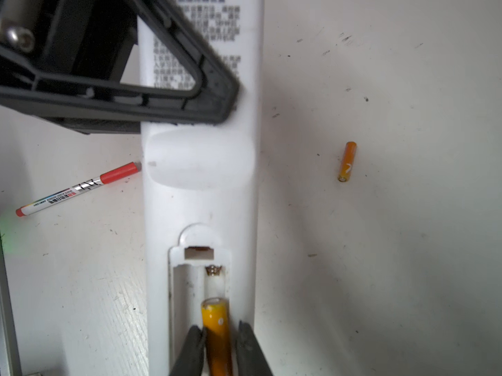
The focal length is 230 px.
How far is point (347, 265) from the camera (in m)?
0.218
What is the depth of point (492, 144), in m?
0.246
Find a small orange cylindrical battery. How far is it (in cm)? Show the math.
Position in the image: (351, 146)
Endpoints: (342, 181), (352, 141)
Apparent size = √((352 − 342)² + (181 − 141)²) = 41 px
True size ≈ 4.5 cm
Depth = focal length × true size / apparent size = 230 × 4.5 / 41 = 25.2 cm
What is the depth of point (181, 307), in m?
0.098
